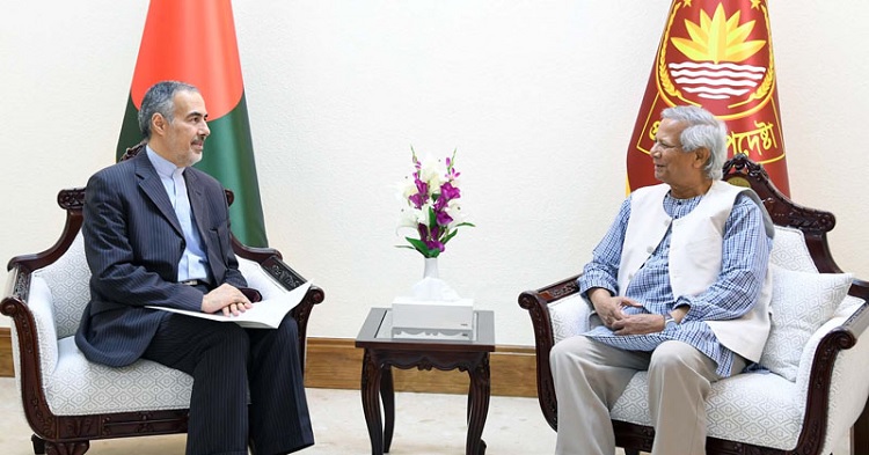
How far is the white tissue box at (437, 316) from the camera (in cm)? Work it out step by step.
Edges: (391, 318), (474, 319)
Real size ≈ 28.3 cm
Size in the image = √((474 − 391)² + (319 − 318)²) = 83 px
Focal length ≈ 940 px
Distance = focal length × real size ÷ size in the image = 940 × 28.3 ÷ 83 = 320.5 cm
